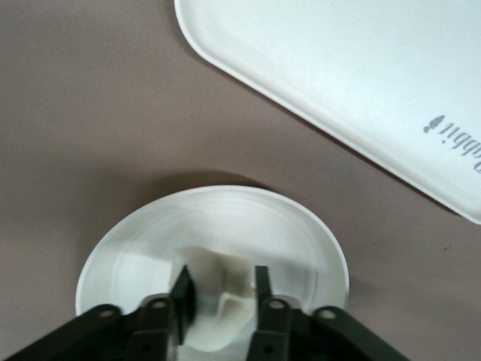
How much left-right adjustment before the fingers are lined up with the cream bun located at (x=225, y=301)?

Right by 0.2 cm.

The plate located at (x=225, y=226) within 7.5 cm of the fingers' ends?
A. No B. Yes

B

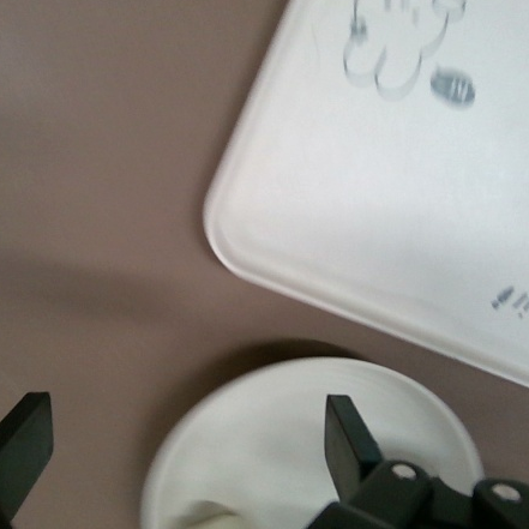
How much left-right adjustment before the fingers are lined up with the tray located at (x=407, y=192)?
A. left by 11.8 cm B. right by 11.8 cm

B

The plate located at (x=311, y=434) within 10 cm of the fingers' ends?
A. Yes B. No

B

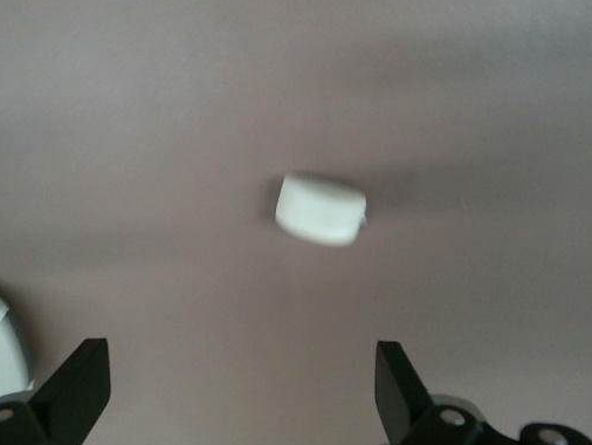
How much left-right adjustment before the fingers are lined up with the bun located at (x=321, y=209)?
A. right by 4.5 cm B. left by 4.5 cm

A

